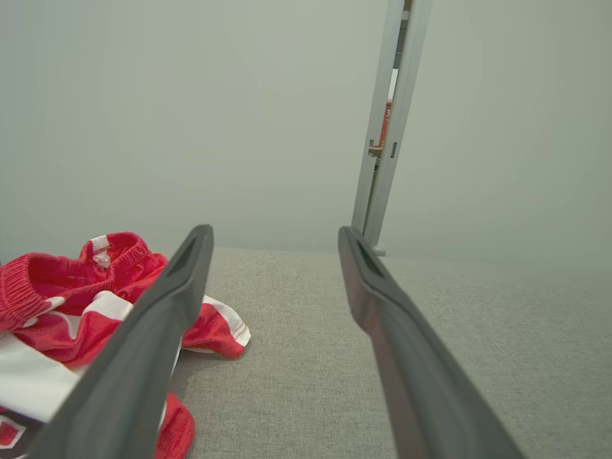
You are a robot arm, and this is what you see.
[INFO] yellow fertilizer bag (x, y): no yellow fertilizer bag in this image
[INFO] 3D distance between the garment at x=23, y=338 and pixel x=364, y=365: 266 mm
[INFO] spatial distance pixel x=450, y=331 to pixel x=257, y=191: 517 mm
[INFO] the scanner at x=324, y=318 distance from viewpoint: scanner not visible
